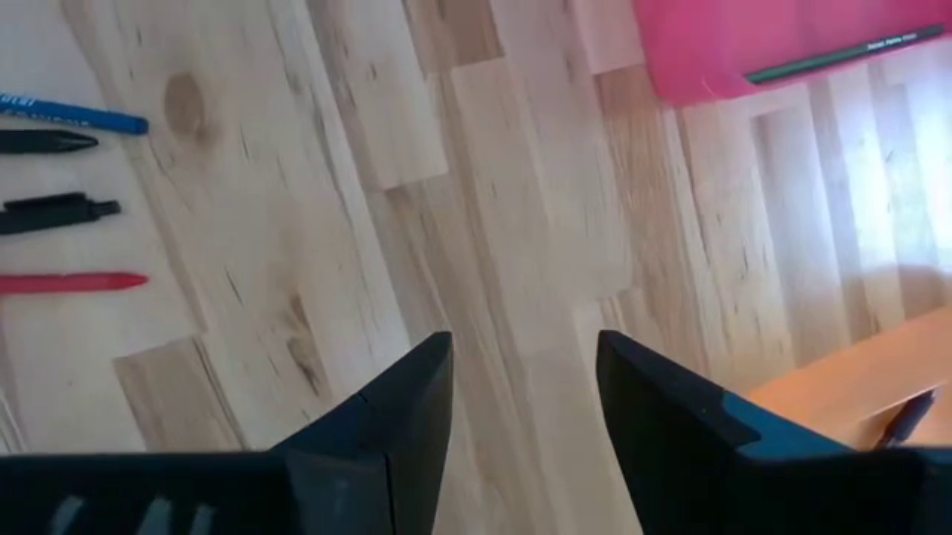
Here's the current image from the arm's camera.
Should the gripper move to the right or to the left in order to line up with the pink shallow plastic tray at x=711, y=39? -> right
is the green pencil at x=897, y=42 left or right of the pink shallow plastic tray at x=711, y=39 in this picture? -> right
